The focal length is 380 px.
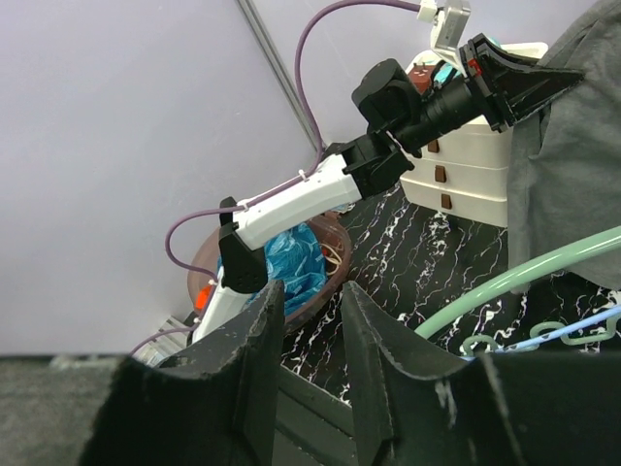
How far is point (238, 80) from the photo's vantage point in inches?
41.36

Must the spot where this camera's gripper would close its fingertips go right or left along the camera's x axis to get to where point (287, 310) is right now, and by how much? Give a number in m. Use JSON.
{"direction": "left", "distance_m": 0.051}

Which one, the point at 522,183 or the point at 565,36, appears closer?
the point at 565,36

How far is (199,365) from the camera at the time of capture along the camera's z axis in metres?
0.069

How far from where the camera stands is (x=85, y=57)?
78.5 centimetres

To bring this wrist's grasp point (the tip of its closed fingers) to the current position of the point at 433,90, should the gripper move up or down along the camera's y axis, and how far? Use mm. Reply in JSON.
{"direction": "up", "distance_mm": 197}

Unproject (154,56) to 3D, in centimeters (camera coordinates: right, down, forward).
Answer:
(-37.4, -42.2, 88.2)

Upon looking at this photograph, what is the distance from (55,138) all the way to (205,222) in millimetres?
405

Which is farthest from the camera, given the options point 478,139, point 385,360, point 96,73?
point 96,73

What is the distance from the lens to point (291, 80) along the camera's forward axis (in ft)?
3.770

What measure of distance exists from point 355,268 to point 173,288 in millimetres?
513

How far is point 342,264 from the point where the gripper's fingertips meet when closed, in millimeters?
634

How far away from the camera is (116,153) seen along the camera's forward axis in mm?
866

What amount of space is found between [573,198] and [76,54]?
3.055ft

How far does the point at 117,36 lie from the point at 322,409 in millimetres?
881

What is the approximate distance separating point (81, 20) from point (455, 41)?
76.0cm

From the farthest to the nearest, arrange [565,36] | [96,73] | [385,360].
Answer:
[96,73]
[565,36]
[385,360]

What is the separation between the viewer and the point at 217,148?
1.048m

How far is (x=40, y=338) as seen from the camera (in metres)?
0.829

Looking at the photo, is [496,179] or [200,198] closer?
[496,179]

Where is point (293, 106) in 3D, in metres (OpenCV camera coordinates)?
(-0.066, -0.415, 1.205)

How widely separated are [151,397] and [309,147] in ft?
4.257

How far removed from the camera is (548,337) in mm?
591

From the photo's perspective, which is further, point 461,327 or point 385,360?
point 461,327

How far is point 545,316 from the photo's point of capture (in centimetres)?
62.8

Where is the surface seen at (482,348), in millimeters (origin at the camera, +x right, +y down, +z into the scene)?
(285, 187, 639)

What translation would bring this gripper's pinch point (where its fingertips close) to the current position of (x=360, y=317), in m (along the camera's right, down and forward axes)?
(0.014, 0.002, -0.047)
